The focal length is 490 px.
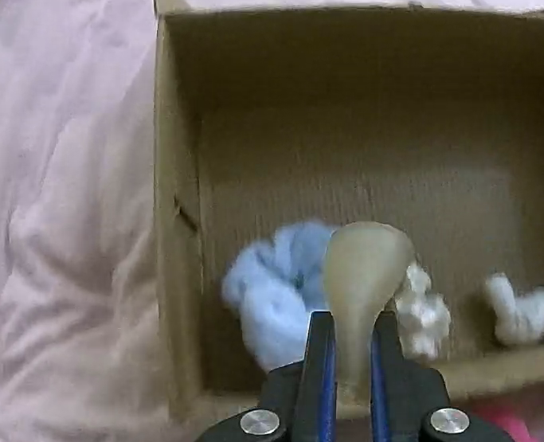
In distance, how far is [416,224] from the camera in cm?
30.2

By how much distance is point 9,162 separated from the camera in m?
0.343

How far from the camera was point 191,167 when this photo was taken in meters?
0.285

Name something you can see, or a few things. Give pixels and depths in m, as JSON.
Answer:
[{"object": "light blue fluffy ball", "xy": [274, 292], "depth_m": 0.227}, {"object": "white scrunchie", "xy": [425, 312], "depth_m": 0.252}, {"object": "open cardboard box", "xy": [413, 149], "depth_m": 0.313}]

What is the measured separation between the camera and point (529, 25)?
0.745ft

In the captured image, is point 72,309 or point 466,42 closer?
point 466,42

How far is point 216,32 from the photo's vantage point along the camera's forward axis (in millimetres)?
233

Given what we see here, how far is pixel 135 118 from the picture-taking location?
0.382 meters

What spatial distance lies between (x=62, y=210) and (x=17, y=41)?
7.07 inches

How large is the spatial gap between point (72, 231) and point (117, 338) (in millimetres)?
86

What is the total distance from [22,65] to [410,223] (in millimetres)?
347

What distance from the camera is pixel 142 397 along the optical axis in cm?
26.5

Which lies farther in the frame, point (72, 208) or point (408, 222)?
point (72, 208)

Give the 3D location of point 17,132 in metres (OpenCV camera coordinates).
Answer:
(-0.207, -0.067, 0.354)

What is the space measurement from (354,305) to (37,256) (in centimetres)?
26.7

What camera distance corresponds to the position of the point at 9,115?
14.01 inches

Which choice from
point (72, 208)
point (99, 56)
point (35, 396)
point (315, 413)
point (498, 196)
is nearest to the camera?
point (315, 413)

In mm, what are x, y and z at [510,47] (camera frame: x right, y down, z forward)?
(138, -102, 250)
